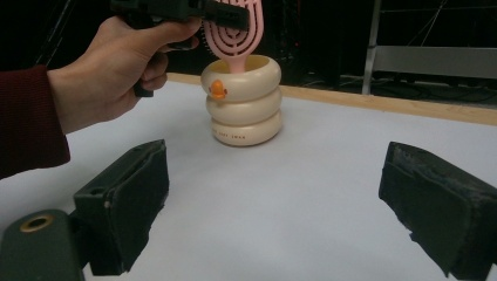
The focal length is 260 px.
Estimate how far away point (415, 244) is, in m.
0.198
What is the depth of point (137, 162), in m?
0.076
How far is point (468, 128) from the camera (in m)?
0.319
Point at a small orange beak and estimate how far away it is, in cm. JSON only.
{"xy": [218, 90], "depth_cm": 29.3}
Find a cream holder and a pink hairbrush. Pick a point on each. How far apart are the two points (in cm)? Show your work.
Cream holder: pixel (244, 94), depth ≈ 29.5 cm
Pink hairbrush: pixel (233, 43), depth ≈ 28.9 cm
Difference across the image ≈ 5.8 cm
Depth difference = 29.5 − 28.9 = 0.6 cm
Straight-line distance = √(difference across the image² + depth difference²) = √(5.8² + 0.6²) = 5.8 cm
